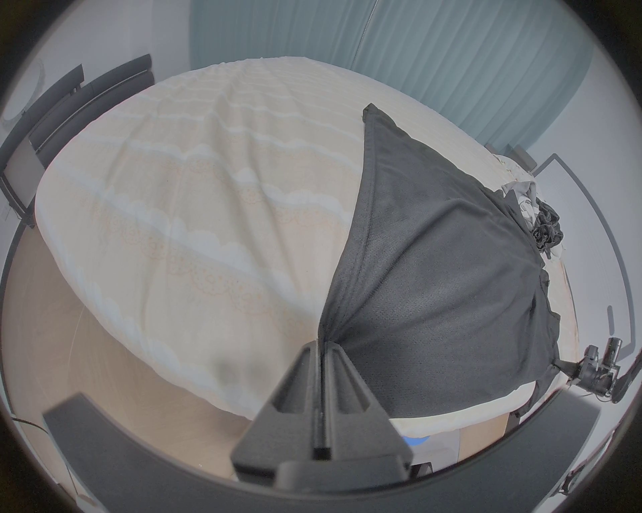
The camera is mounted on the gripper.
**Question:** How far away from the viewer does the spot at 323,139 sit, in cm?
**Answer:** ~20.2 cm

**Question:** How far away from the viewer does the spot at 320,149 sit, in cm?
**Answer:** ~18.8 cm

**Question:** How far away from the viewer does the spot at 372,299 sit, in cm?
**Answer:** ~11.7 cm

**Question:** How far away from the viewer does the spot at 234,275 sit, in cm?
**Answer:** ~10.2 cm

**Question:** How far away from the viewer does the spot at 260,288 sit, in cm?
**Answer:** ~10.3 cm

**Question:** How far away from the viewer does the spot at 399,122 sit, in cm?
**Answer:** ~33.5 cm

